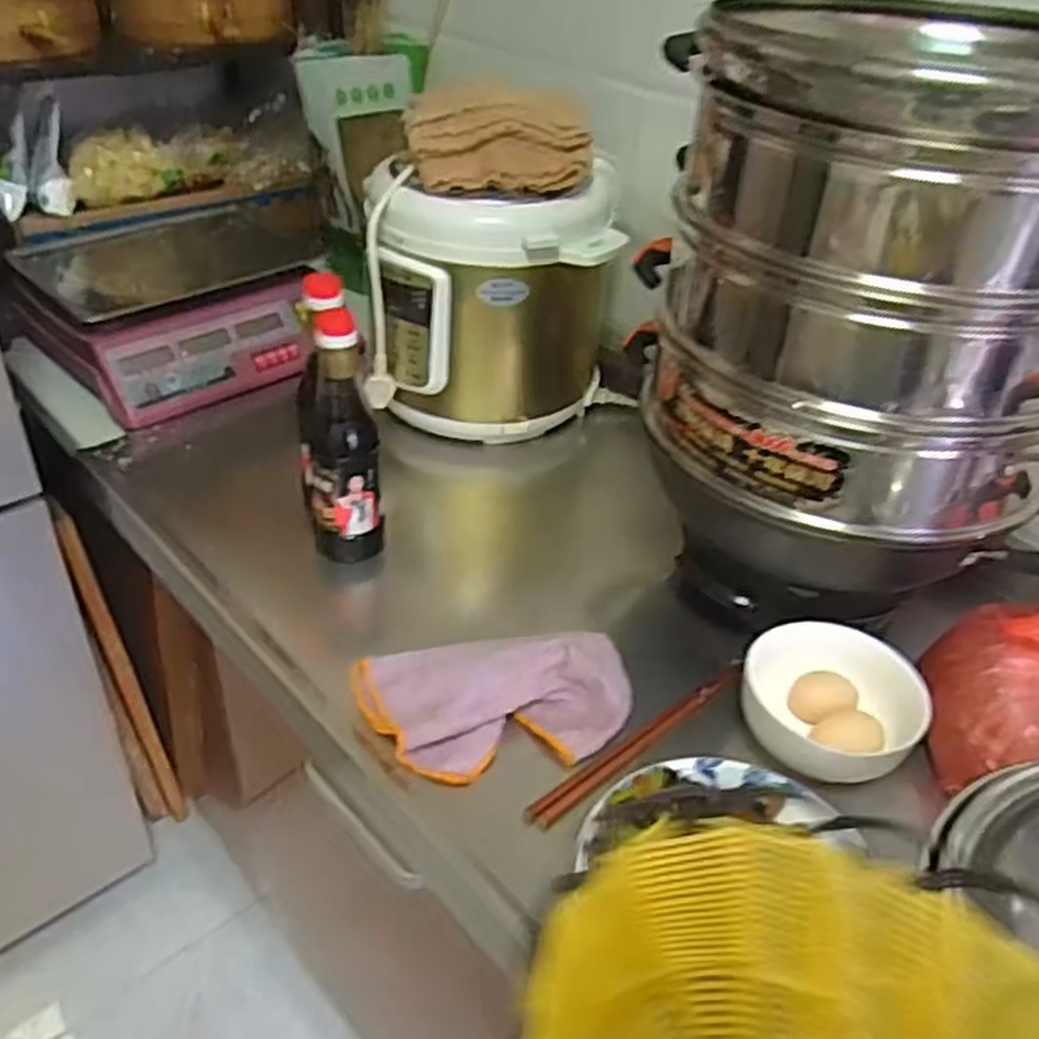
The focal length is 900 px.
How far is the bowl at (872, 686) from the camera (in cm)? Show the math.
Opposite edges: (740, 705), (932, 705)
Physical size ~ 14.6 cm
Size in pixels = 932 - 740 = 192 px
Distance = focal length * physical size / size in pixels = 900 * 14.6 / 192 = 68.4 cm
